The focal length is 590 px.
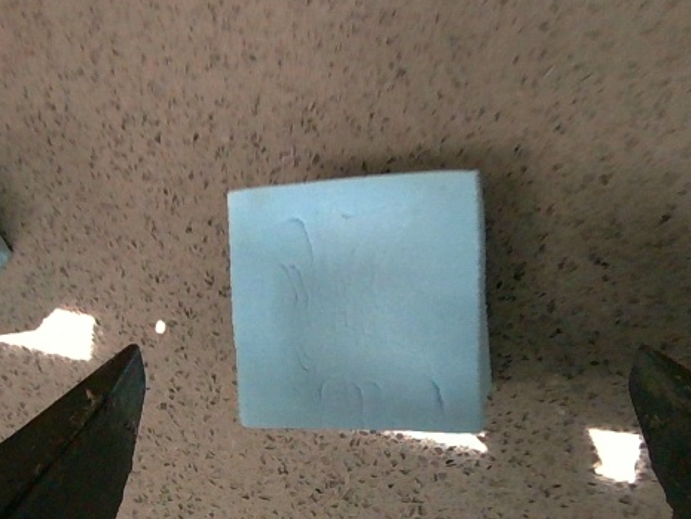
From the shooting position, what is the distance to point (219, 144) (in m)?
0.209

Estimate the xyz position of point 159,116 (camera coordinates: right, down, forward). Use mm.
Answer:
(-69, -53, 216)

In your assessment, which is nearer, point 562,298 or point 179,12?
point 562,298

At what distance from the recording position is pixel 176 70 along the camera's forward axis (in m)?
0.214

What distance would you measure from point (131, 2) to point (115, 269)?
103 mm

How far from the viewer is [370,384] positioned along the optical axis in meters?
0.133

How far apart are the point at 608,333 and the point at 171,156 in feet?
0.515

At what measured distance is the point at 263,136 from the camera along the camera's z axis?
0.204 m

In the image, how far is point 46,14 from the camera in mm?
230

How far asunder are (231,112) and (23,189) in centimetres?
9.5

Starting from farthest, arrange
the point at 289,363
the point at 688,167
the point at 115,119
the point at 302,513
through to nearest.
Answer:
the point at 115,119, the point at 302,513, the point at 688,167, the point at 289,363

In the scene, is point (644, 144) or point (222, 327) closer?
point (644, 144)

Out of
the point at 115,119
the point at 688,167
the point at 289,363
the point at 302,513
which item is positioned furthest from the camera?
the point at 115,119

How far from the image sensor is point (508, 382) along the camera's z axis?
0.596 feet

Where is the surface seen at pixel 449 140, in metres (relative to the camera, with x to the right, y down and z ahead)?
(0.033, -0.038, 0.187)

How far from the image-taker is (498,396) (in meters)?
0.183

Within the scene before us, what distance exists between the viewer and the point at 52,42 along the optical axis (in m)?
0.229

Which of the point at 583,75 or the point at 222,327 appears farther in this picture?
the point at 222,327

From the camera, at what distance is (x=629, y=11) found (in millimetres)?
172

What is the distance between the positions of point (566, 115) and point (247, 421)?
126 mm

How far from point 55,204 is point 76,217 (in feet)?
0.038

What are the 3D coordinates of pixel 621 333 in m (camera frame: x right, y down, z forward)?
(0.079, 0.021, 0.173)

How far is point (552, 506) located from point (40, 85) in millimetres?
238
